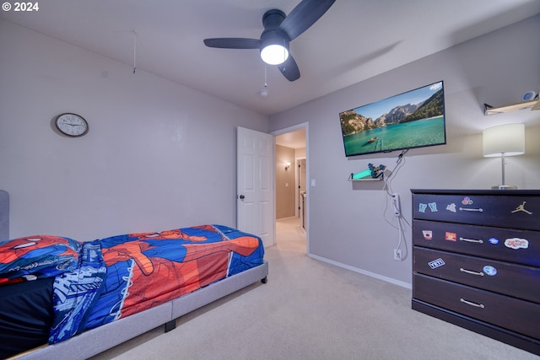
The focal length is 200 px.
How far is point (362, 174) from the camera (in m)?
2.65
